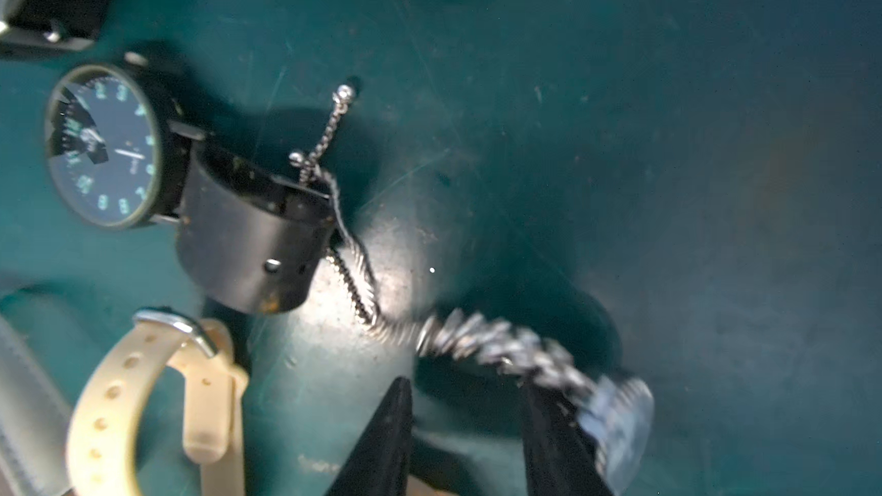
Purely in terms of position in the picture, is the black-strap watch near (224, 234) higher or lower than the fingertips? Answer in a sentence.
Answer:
In the picture, the black-strap watch near (224, 234) appears higher than the fingertips.
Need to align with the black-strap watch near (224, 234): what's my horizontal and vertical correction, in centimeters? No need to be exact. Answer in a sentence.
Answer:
Move the gripper 5cm to the left and 5cm up.
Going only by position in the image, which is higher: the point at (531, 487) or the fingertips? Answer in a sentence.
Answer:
In the image, the fingertips appear higher than the point at (531, 487).
